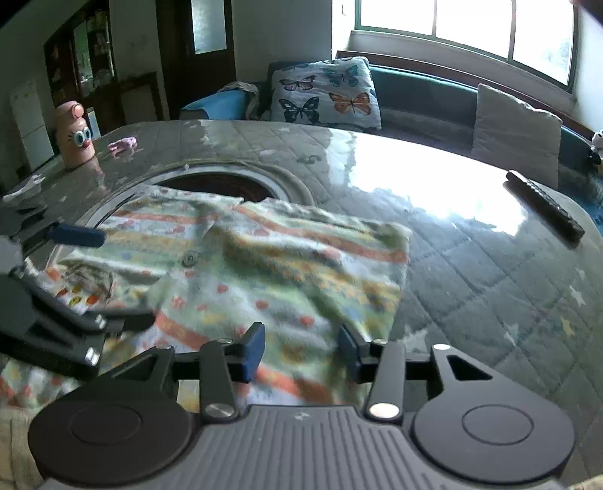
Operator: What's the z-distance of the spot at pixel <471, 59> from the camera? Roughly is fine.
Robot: approx. 60 inches
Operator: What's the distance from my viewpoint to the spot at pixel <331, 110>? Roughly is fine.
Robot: approx. 54 inches
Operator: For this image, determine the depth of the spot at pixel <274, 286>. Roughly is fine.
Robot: approx. 8 inches
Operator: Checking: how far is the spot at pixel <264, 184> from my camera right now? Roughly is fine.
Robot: approx. 13 inches
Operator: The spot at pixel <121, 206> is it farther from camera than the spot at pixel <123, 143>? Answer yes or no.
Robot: no
